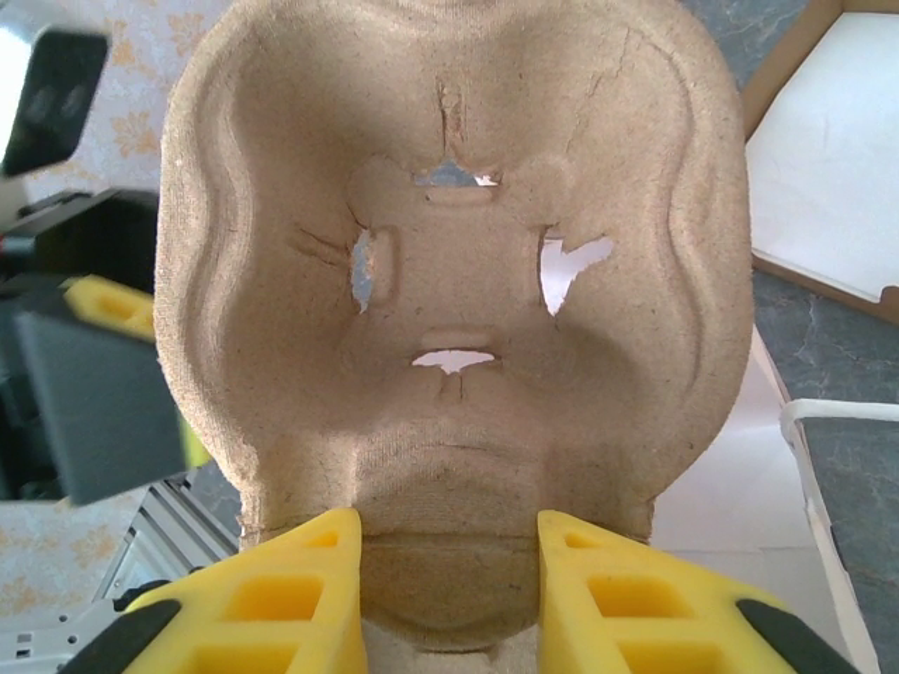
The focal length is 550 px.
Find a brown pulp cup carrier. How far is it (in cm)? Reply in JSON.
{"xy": [450, 267], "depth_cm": 13.3}
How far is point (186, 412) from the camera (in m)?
0.096
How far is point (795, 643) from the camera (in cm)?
5.6
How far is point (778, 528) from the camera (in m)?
0.336
